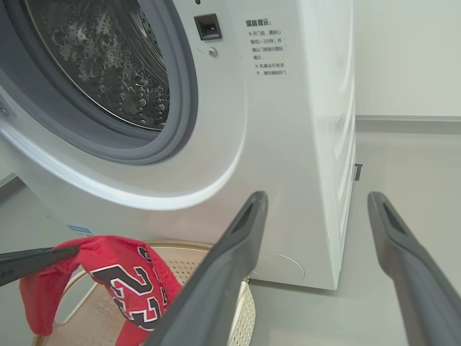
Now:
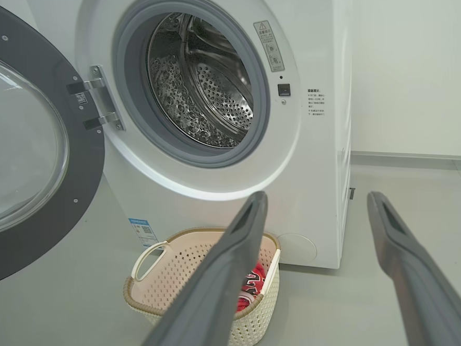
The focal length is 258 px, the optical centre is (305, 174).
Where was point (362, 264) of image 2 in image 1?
[368, 277]
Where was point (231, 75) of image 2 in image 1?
hidden
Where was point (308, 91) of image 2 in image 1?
[248, 25]
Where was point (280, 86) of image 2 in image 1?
[200, 20]
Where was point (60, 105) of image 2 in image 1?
out of view
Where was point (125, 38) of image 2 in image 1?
out of view
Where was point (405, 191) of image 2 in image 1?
[427, 166]
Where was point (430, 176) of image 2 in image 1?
[458, 145]
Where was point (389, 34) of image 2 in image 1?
out of view
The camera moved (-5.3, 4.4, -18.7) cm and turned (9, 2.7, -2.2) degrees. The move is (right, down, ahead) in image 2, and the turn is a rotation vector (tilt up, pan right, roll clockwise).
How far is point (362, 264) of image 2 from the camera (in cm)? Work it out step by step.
Same point in image 1: (368, 277)
Lens distortion: small
Corrected for the turn = (368, 277) rotated by (-9, -2.7, 2.2) degrees = (355, 329)
Parallax in y = 329 - 264 = 65 px
Pixels from centre = 329 - 174 = 155 px
Depth = (focal length * move down - pixels from centre * move ahead) / parallax = (258 * 4.4 - 155 * (-18.7)) / 65 = (1135.2 - (-2898.5)) / 65 = 4033.7 / 65 = 62.1 cm
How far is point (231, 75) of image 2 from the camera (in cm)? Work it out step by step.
Same point in image 1: hidden, so can't triangulate
Depth ~ 74.6 cm
